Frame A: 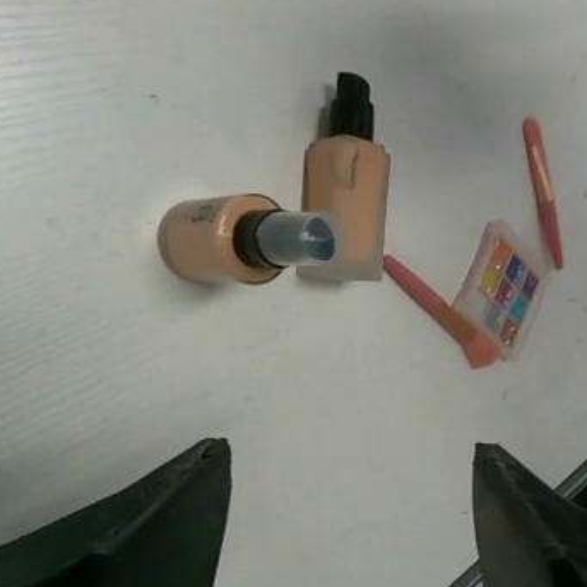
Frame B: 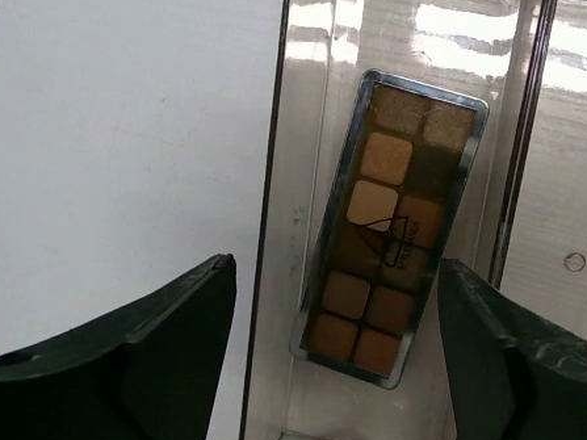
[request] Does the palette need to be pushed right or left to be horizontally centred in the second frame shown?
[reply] Left
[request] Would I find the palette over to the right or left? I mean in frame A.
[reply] Right
